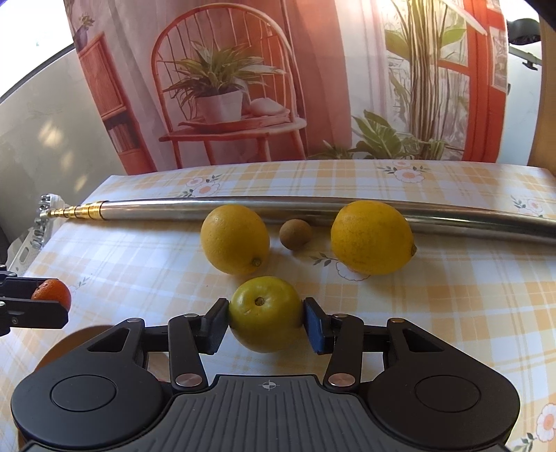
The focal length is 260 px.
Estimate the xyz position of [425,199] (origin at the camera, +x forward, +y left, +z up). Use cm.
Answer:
(24.7, -17.5, 4.9)

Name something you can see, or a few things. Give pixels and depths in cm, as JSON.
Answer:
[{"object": "table", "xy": [452, 313], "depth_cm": 15.2}, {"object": "steel pole", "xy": [278, 205], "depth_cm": 24.1}, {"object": "green fruit", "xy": [266, 313], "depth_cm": 12.8}]

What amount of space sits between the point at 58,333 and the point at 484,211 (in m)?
0.455

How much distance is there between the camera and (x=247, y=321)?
0.423ft

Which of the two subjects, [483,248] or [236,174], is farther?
[236,174]

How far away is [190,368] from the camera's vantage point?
6.1cm

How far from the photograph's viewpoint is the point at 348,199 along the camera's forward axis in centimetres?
22.3

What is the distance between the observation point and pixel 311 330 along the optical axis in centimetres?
11.5

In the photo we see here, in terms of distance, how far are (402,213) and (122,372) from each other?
224 mm

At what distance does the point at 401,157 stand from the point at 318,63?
292 mm

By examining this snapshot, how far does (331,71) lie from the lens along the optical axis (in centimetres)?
47.3

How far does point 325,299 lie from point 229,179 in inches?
9.17

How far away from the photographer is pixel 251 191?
32.2 cm

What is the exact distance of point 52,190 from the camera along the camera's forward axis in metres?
0.971

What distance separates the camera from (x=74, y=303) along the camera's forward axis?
0.241 metres

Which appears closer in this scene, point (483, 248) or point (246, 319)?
point (246, 319)

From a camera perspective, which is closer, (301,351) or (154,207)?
(301,351)

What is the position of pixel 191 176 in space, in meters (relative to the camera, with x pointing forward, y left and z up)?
(0.400, 0.120, 0.109)
